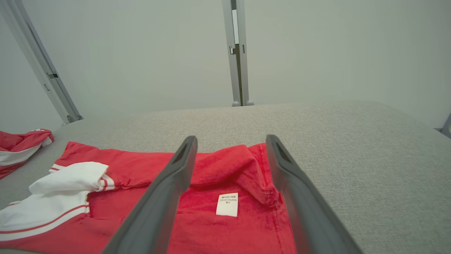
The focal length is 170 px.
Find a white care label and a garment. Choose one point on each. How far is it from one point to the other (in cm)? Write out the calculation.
White care label: at (227, 200), depth ≈ 22.4 cm
Garment: at (230, 169), depth ≈ 23.4 cm
Offset across the image ≈ 3.7 cm
Depth offset = 23.4 − 22.4 = 1.0 cm
Distance = √(offset across the image² + depth offset²) = √(3.7² + 1.0²) = 3.8 cm
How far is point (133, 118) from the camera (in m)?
0.526
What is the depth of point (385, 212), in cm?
20.0
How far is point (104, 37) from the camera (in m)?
0.826
